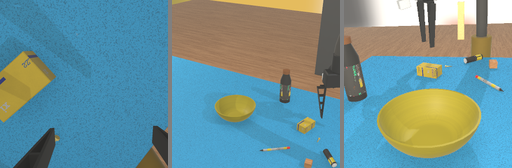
[request] camera to the box at (15,85) distance pls
Use centimeters.
[reply] 15.3cm
[request] Report the point-to-point distance between the spot at pixel (98,155) and the box at (15,85). Use centimeters.
[reply] 12.6cm
[request] what is distance of the spot at pixel (124,146) to the camera
Use centimeters.
[reply] 19.6cm
[request] What's the camera depth reading for the spot at pixel (3,161) (centimeters)?
[reply] 20.2cm
[request] Compute the depth of the spot at pixel (89,141) in camera coordinates. Use centimeters.
[reply] 19.6cm
[request] camera to the spot at pixel (98,5) distance pls
Use centimeters.
[reply] 16.4cm
[request] What's the depth of the spot at pixel (161,100) in this frame (centimeters)?
[reply] 18.4cm
[request] I want to know how far the spot at pixel (98,155) is from the camera. Use centimeters.
[reply] 19.9cm
